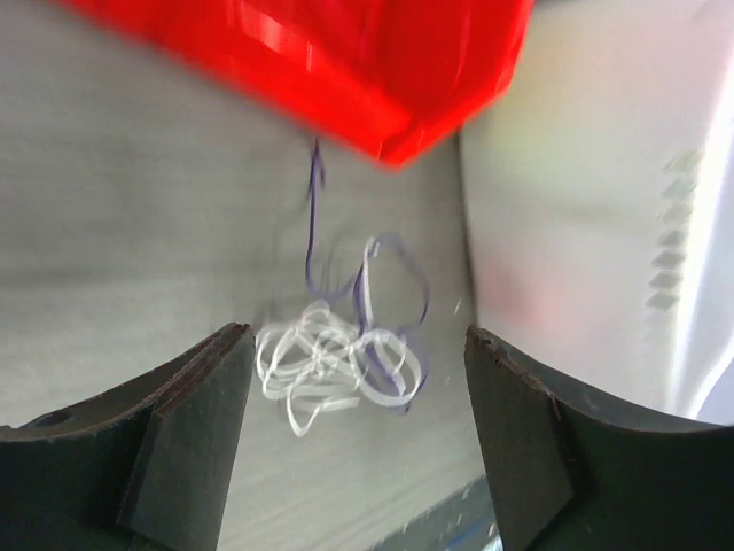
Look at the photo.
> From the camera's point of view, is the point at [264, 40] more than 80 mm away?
yes
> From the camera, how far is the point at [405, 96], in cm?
Maybe 21.2 cm.
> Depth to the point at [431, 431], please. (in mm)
365 mm, roughly.
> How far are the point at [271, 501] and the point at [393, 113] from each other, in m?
That's roughly 0.222 m.
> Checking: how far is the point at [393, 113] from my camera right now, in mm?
I'd say 191 mm.
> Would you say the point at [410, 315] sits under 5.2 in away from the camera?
no
